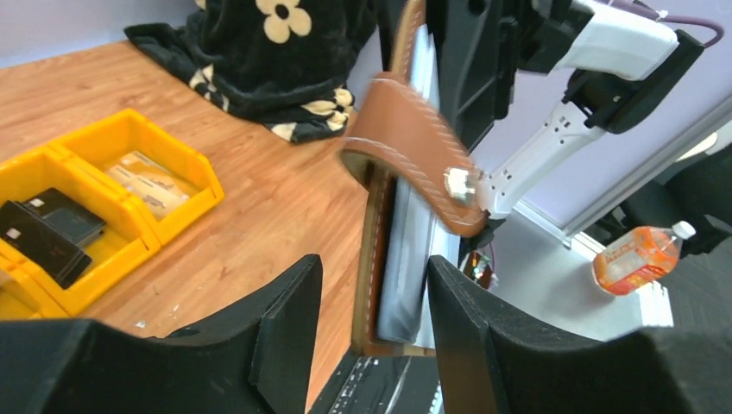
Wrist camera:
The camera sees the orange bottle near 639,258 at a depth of 74.2cm.
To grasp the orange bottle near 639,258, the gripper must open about 10.5cm.
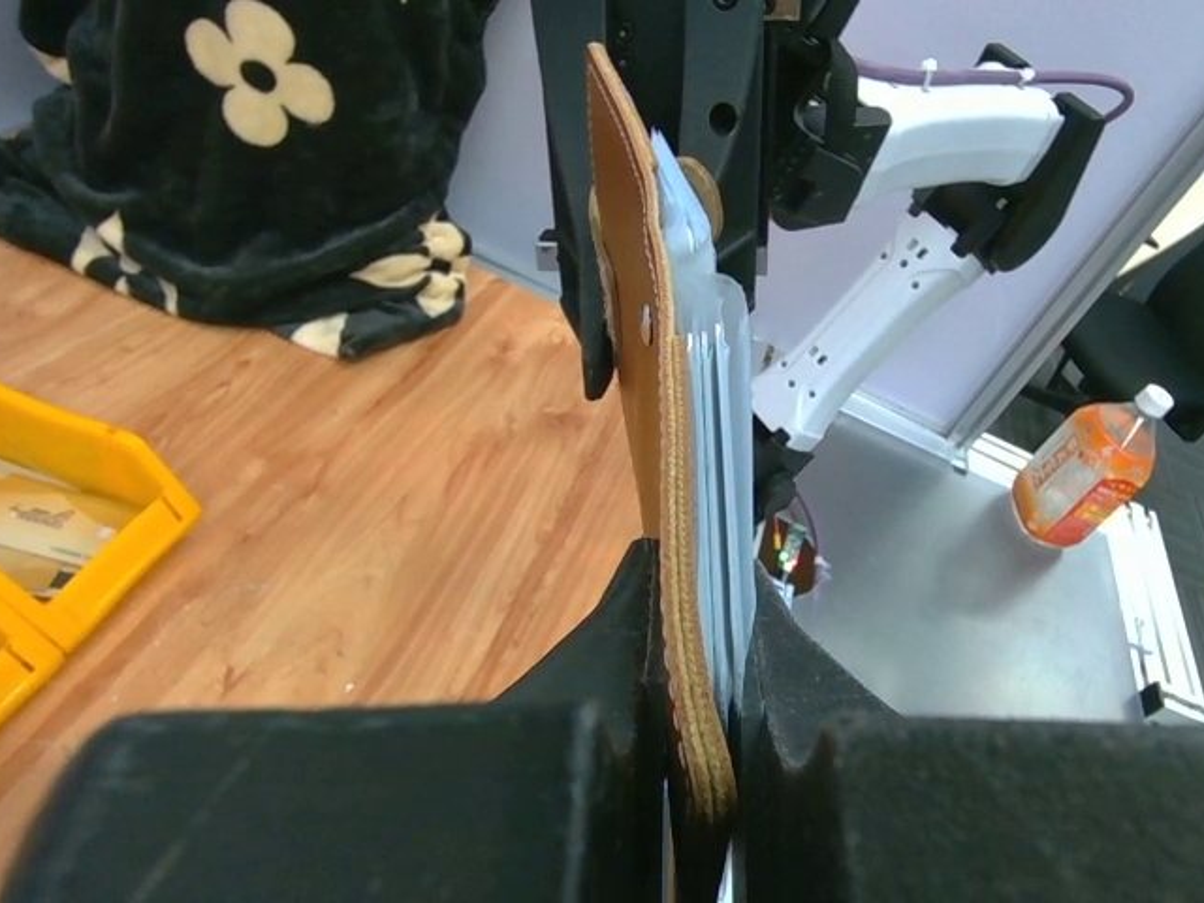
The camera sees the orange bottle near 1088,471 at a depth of 83.6cm.
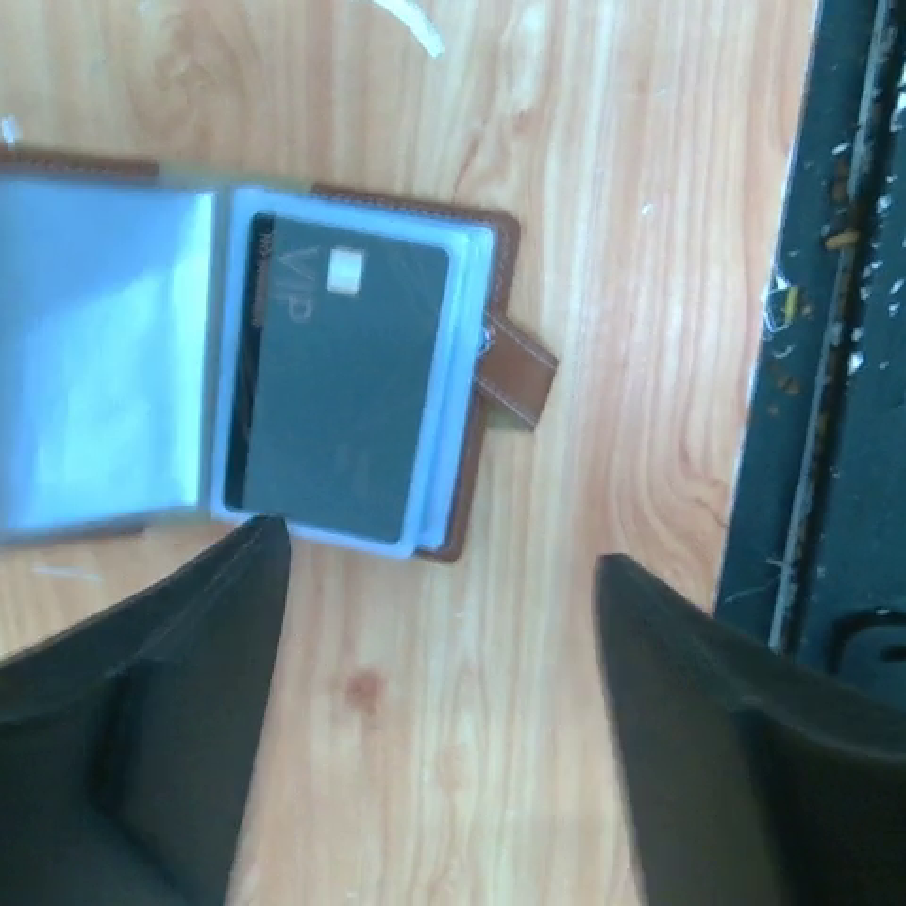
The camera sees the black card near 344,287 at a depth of 21.7cm.
